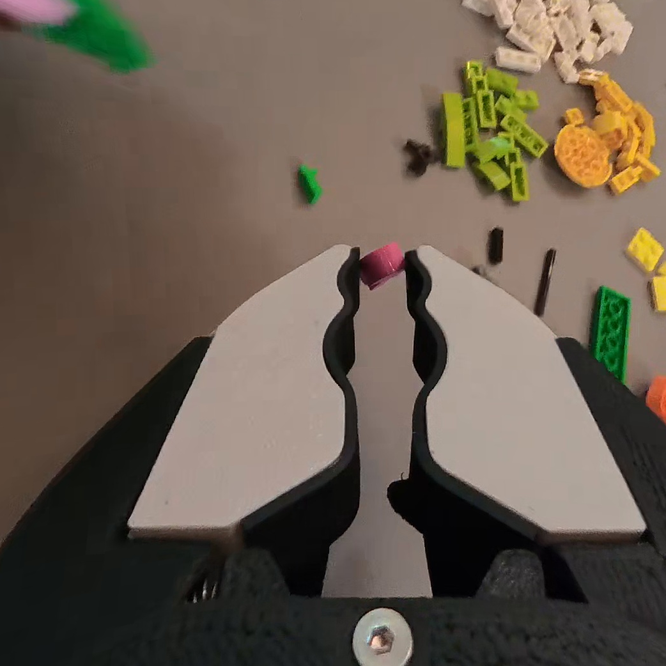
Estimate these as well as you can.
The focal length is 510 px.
**Question:** How far apart, point to point, are the surface at 431,454 and the small magenta stud seen at 380,264? Use millimeters. Leave out the unit.
**Answer:** 70

**Question:** How far apart, point to point, are the surface at 473,227 and the surface at 204,126? Use millimeters. Leave out the unit.
**Answer:** 113

**Question:** How far apart, point to point, are the surface at 368,112 and the surface at 249,558? Use millimeters. Leave out the unit.
**Answer:** 187

**Question:** How far apart, point to point, are the surface at 140,628 and the surface at 646,270? Use millimeters. Leave out the unit.
**Answer:** 245

**Question:** Which is nearer to the camera, would you say: the surface at 368,112 or the small magenta stud seen at 380,264?
**Answer:** small magenta stud seen at 380,264

**Question:** Is the surface at 431,454 less than 40 mm from the camera? (Y/N)
**Answer:** N

